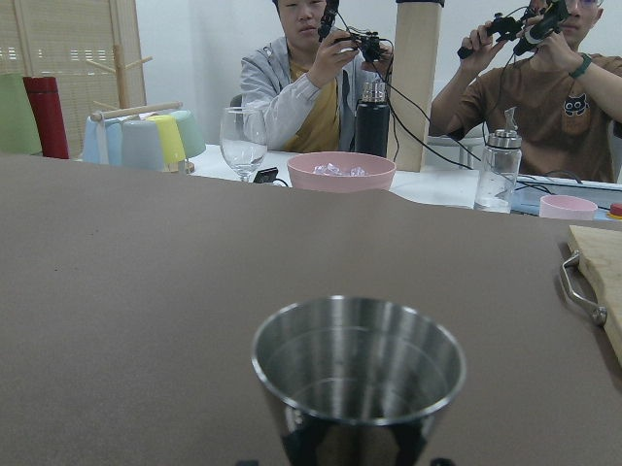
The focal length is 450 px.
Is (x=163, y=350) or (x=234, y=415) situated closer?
(x=234, y=415)

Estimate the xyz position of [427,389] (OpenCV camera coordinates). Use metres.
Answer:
(0.028, 0.038, 0.111)

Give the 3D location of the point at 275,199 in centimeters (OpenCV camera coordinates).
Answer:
(-4.6, -4.7, 58.3)

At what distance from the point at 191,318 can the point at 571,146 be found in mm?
1381

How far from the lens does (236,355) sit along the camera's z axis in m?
0.283

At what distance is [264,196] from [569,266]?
1.167 feet

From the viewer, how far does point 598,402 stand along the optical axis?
0.251 m

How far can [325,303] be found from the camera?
121mm

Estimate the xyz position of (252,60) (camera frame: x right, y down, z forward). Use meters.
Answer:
(-0.188, -0.554, 1.430)

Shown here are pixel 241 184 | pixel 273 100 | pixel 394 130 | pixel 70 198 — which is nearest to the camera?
pixel 70 198

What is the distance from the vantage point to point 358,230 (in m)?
0.485

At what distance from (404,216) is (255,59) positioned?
42.74 inches

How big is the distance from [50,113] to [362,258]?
81.4 centimetres

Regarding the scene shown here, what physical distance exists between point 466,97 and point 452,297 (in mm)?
1268

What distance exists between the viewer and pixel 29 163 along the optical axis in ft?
2.403

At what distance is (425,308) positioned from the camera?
340 millimetres

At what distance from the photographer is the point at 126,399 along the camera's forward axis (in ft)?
0.806

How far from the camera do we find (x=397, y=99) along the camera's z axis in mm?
1130

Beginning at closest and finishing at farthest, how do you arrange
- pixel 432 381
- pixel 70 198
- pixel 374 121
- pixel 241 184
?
pixel 432 381
pixel 70 198
pixel 241 184
pixel 374 121

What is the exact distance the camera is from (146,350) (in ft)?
0.938

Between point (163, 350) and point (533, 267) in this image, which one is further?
point (533, 267)

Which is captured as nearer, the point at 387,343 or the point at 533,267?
the point at 387,343

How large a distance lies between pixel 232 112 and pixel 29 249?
37.8 cm
